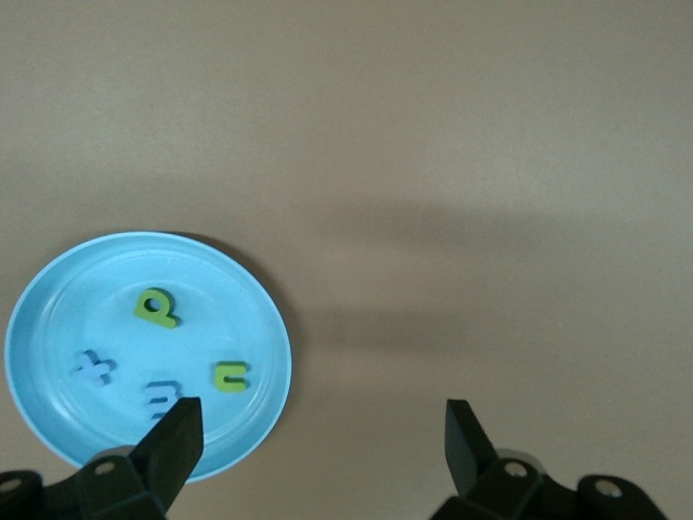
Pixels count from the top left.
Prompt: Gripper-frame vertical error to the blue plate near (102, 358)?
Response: It's 0.023 m down in the gripper's frame.

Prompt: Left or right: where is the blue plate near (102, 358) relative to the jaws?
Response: It's left for the blue plate.

